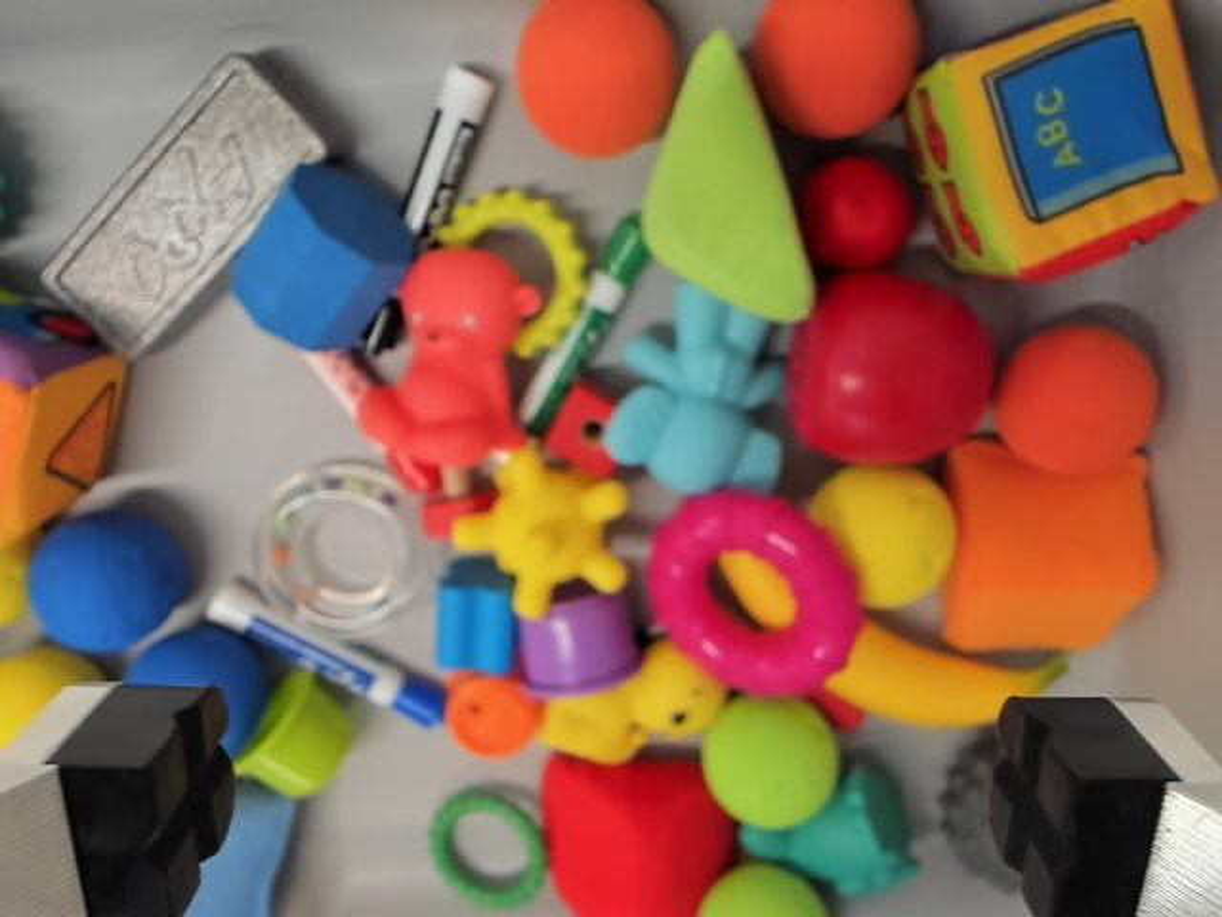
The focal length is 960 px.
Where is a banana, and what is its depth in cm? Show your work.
Position in the image: (917, 679)
Edge pixels: (933, 727), (948, 654)
Span in the image = sqrt((948 - 933)**2 + (727 - 654)**2) = 75 px
Physical span ~ 3.4 cm
Distance = focal length * physical span / span in the image = 960 * 3.4 / 75 = 43.5 cm
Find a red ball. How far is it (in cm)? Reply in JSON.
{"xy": [888, 367], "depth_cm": 35.5}
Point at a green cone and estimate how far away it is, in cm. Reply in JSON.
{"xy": [722, 182], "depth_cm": 32.7}
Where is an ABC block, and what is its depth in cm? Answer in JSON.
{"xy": [1060, 132], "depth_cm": 32.9}
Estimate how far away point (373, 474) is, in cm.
44.3
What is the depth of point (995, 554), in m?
0.403
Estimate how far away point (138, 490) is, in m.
0.451
